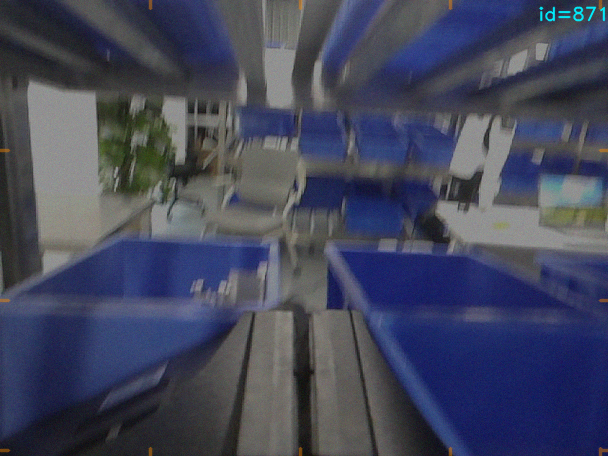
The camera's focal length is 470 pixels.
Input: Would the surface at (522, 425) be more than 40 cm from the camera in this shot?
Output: yes
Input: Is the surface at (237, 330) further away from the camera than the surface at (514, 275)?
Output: no
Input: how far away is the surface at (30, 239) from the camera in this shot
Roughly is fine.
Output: 85 cm
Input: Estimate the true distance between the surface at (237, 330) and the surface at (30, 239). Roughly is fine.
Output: 88 cm
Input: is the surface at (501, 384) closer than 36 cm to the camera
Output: no
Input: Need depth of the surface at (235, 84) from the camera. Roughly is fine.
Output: 85 cm
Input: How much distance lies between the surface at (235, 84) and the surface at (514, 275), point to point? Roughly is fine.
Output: 63 cm
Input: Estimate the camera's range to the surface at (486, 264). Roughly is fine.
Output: 95 cm
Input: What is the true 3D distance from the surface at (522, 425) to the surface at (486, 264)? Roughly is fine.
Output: 35 cm
